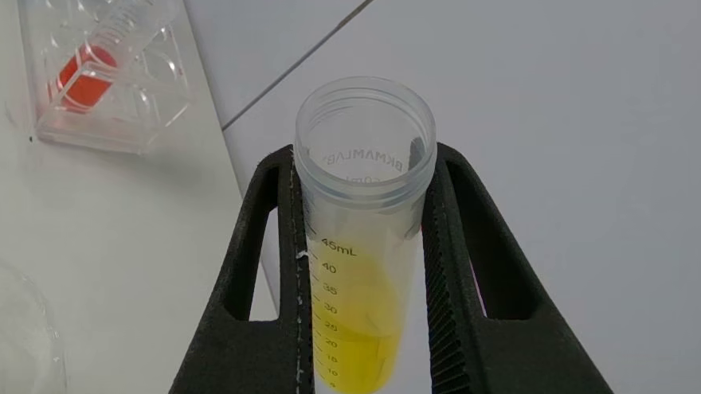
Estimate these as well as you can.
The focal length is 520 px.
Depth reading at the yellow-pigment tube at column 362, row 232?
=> 11.3 centimeters
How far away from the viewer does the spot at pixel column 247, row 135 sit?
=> 47.6 centimeters
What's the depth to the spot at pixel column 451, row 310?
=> 8.9 centimeters
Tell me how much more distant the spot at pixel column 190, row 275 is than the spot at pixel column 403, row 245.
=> 25.6 centimeters
